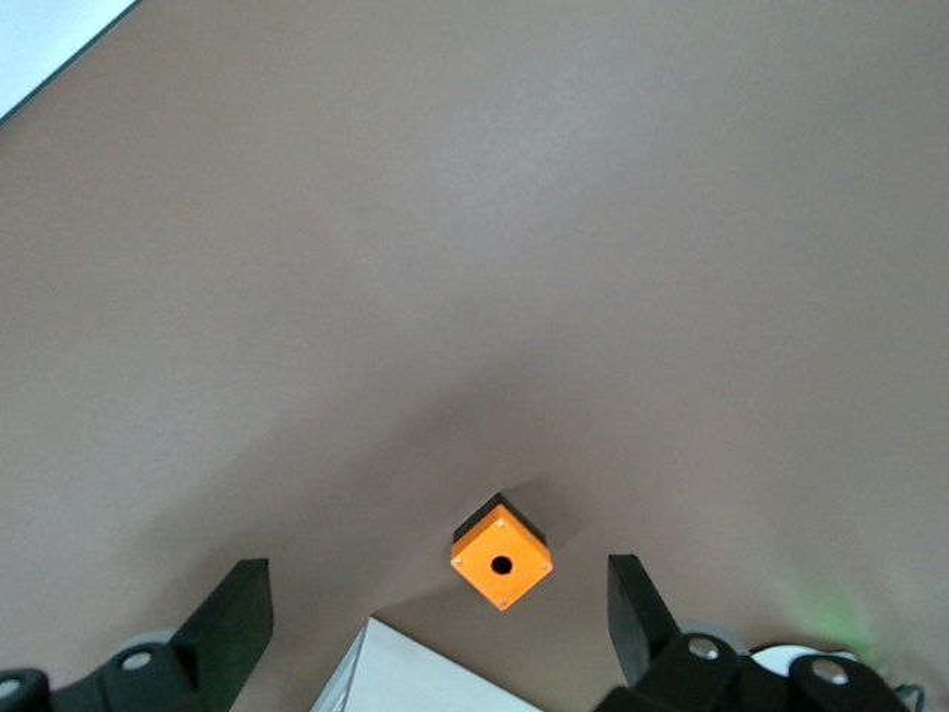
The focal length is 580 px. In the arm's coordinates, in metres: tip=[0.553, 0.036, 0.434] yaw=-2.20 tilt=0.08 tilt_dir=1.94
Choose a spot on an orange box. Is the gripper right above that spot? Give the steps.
Orange box: pixel (501, 556)
Going straight down, the gripper lands at: (480, 339)
Error right in the picture ≈ 0.019 m
Error up in the picture ≈ -0.217 m
Picture right, in the arm's axes = (cos(yaw), sin(yaw)) = (cos(-2.20), sin(-2.20)) = (-0.589, -0.808)
Picture up, in the arm's axes = (-sin(yaw), cos(yaw)) = (0.808, -0.589)
Move = error right × picture right + error up × picture up = 0.019 × (-0.589, -0.808) + (-0.217) × (0.808, -0.589) = (-0.187, 0.112) m
Target = tip + move = (0.553, 0.036) + (-0.187, 0.112) = (0.366, 0.148) m
Distance to move = √((-0.187)² + 0.112²) = 0.218 m
Lined up (within 0.02 m)? 0.218 ≥ 0.02, so no
